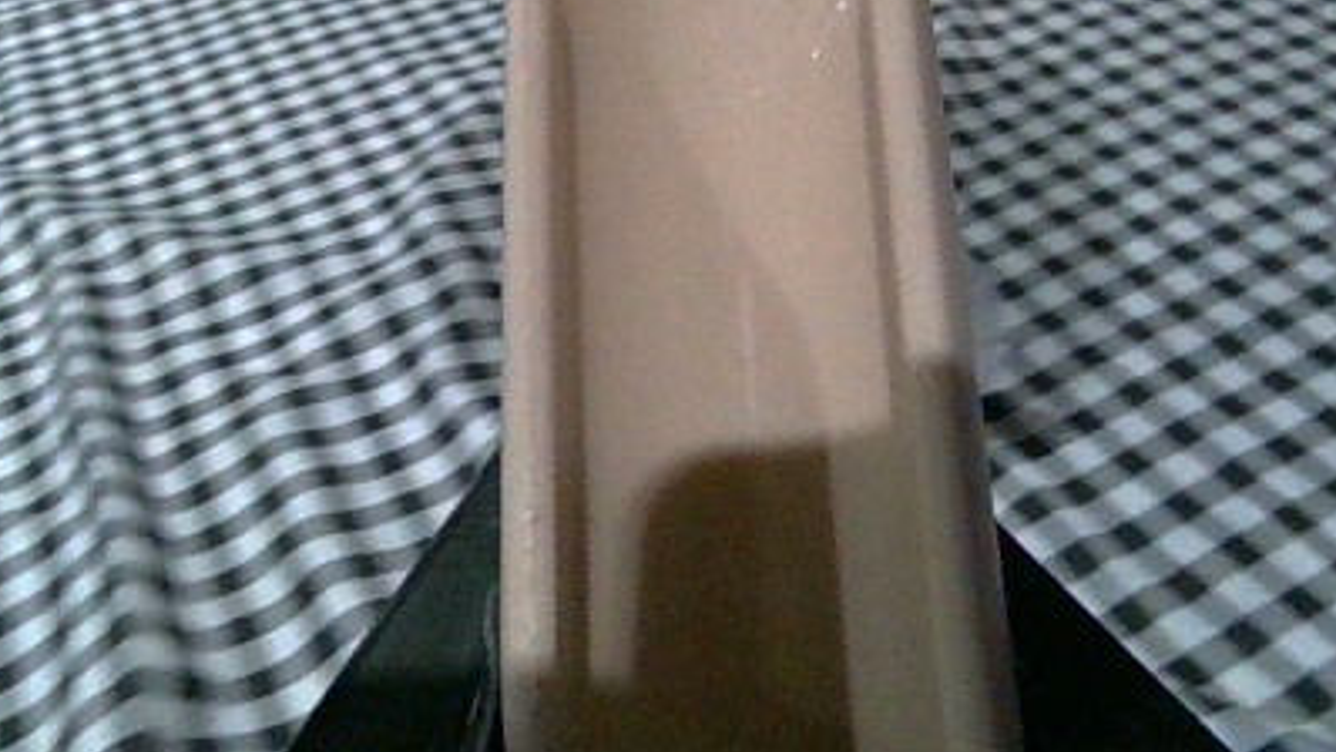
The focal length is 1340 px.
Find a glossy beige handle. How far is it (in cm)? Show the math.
Location: (753, 626)
Opposite edges: (507, 431), (974, 427)
Span in the image = √((974 - 507)² + (431 - 427)²) = 467 px
Actual span ≈ 2.6 cm
Distance from the camera = focal length × actual span / span in the image = 1340 × 2.6 / 467 = 7.5 cm
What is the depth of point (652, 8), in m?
0.103
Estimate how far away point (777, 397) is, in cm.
8.6
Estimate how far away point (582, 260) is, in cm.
9.0
